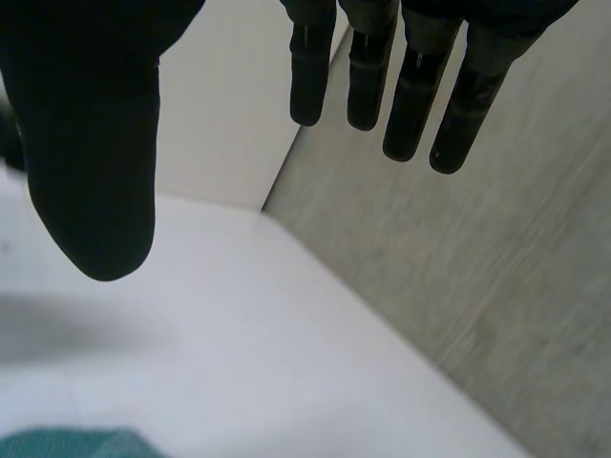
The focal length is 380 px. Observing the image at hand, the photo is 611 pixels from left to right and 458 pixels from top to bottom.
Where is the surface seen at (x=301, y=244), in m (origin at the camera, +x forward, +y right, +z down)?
(0.899, -0.002, 0.045)

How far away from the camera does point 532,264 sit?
565mm

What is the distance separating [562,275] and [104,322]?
2.010 ft

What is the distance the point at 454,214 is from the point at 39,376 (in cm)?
61.7

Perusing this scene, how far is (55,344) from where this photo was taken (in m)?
0.372

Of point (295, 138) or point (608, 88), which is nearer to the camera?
point (608, 88)

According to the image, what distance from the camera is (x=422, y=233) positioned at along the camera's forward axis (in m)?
0.693

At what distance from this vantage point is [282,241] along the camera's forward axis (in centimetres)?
86.4

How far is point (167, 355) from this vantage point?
42.2cm

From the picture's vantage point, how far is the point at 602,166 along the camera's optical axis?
1.702 feet

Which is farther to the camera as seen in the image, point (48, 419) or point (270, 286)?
point (270, 286)

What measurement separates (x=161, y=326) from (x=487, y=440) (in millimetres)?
478

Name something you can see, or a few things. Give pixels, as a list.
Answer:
- cloth [66, 445]

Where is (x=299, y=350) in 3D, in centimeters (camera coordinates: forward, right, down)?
(53.2, -0.4, 17.7)

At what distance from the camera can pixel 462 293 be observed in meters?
0.632

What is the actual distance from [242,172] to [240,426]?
0.621m

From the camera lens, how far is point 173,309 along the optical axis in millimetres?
495

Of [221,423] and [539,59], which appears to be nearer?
[221,423]
